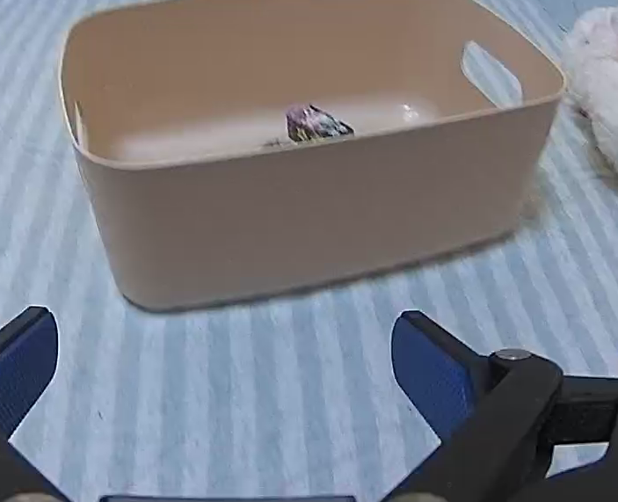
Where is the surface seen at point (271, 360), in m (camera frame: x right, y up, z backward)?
(-0.020, -0.059, -0.352)

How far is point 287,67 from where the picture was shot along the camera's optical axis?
1.598ft

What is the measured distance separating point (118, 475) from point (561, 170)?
37.8 cm

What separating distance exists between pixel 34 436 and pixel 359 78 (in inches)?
14.24

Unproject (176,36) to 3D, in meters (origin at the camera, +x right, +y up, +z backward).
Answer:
(-0.093, 0.152, -0.442)

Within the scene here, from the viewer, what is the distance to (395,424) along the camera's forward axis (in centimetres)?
32.9

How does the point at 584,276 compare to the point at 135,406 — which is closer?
the point at 135,406

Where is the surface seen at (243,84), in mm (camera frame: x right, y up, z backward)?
(-49, 125, -483)

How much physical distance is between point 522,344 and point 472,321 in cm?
3.3

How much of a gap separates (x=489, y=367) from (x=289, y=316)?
27.1 cm

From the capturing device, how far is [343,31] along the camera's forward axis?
48.3 cm

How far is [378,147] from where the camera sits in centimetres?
31.6

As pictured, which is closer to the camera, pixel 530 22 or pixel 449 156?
pixel 449 156

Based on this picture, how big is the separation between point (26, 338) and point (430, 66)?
44.1 centimetres

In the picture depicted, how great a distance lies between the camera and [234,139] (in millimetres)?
491

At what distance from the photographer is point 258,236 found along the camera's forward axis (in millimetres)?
334

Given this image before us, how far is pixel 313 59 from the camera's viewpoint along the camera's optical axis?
490 millimetres

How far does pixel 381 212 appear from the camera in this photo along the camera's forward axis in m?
0.352

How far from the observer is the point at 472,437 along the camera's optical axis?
0.261 ft

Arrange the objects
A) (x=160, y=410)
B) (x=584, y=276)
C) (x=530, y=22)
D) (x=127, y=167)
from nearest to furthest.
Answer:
(x=127, y=167)
(x=160, y=410)
(x=584, y=276)
(x=530, y=22)

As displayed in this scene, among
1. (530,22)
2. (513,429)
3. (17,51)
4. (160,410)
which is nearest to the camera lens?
(513,429)

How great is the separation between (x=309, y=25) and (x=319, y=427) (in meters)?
0.296
